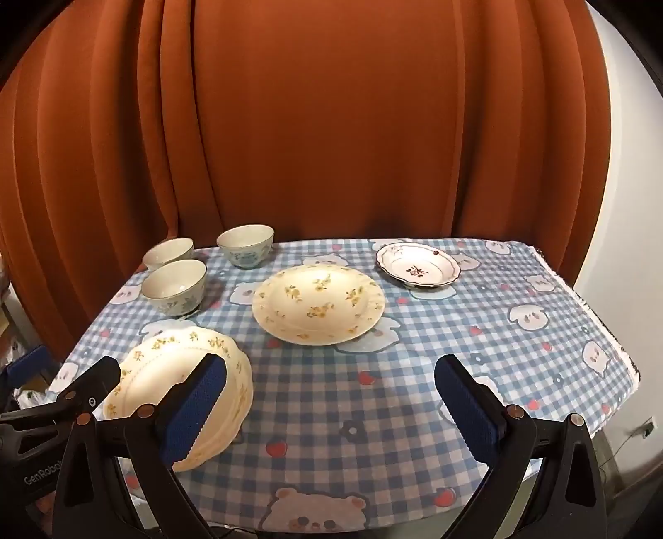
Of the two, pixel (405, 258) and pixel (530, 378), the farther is pixel (405, 258).
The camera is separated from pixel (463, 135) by 0.486 m.
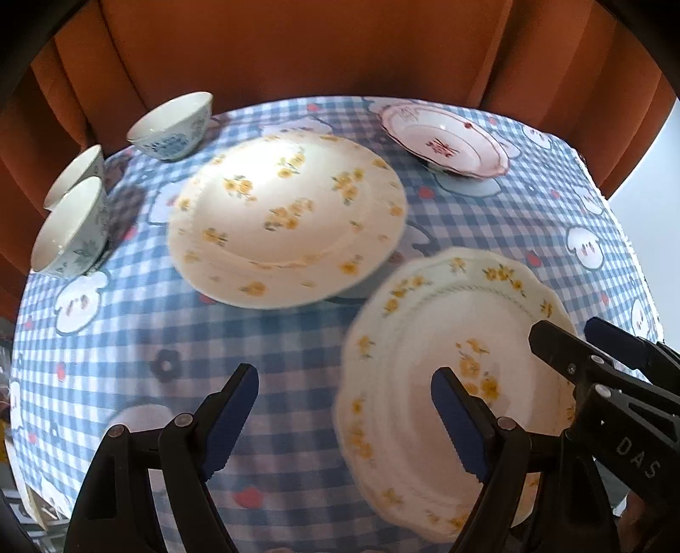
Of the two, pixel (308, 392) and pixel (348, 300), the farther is pixel (348, 300).
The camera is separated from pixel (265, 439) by 0.153 m.
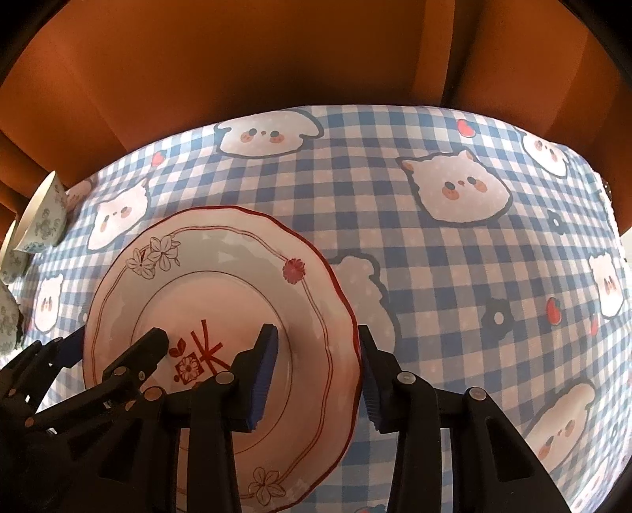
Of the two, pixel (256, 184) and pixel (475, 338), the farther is pixel (256, 184).
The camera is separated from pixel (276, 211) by 0.168 m.
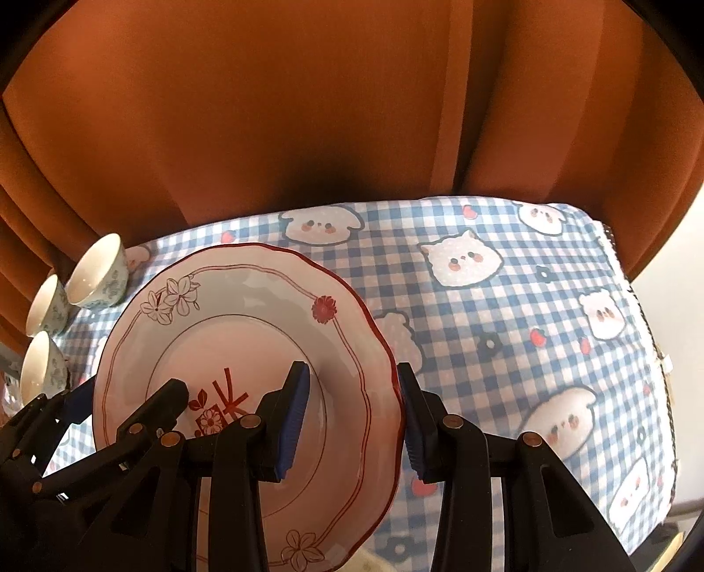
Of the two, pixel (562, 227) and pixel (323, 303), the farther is pixel (562, 227).
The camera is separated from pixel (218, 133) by 0.242 m.
